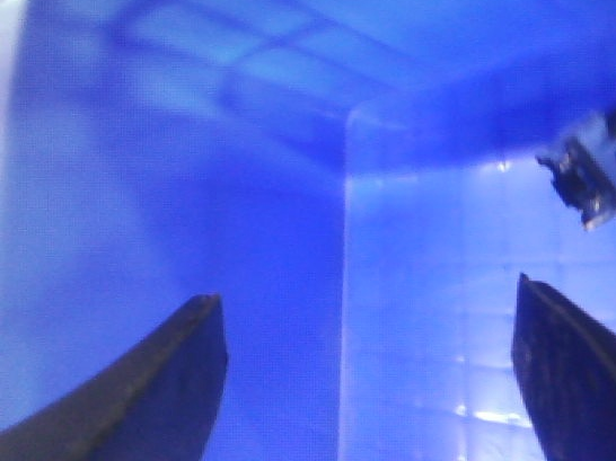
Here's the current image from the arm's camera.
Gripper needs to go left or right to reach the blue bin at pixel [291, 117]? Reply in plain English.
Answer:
To reach the blue bin at pixel [291, 117], the hand has to go left.
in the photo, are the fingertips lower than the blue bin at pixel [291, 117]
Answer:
Yes.
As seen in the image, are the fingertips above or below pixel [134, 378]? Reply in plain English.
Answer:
In the image, the fingertips are above pixel [134, 378].
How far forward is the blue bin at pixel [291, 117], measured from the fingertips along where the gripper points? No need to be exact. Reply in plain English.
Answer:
Along the tool axis, the blue bin at pixel [291, 117] sits beyond the tool tip by 0.17 meters.
